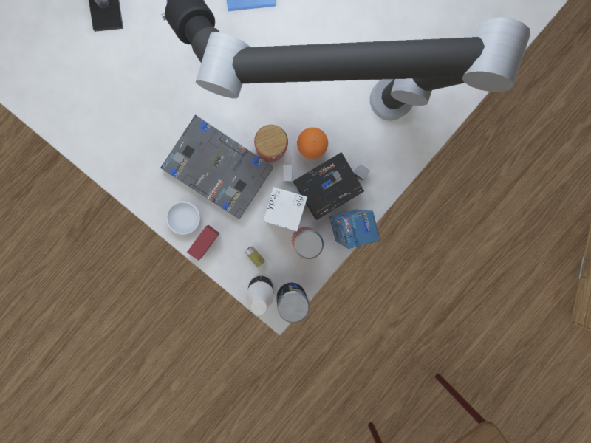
Query: Depth to pixel (57, 37), please.
Result: approx. 1023 millimeters
Query: Depth to the can at (307, 243), please.
Result: approx. 959 millimeters
Query: Depth to the block at (203, 242), please.
Result: approx. 1021 millimeters
Query: Depth to the box at (285, 209), please.
Result: approx. 890 millimeters
Query: Depth to pixel (557, 420), please.
Result: approx. 2026 millimeters
